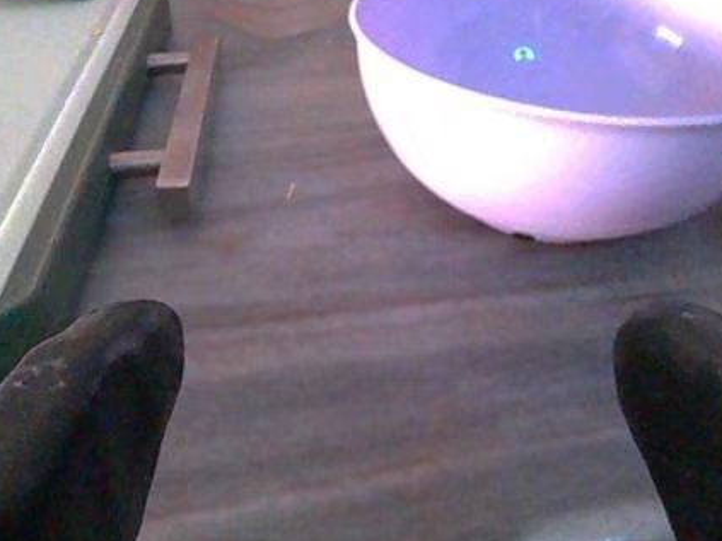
How far from the camera would you say the spot at (x=719, y=21) is? 23.9 centimetres
How far is the spot at (x=262, y=360) from me, looking through this camera? 18.4 centimetres
How far off is the spot at (x=98, y=99) from whoever took this picture? 26.1 centimetres
What distance is the spot at (x=232, y=434) from the camera at? 16.5 centimetres
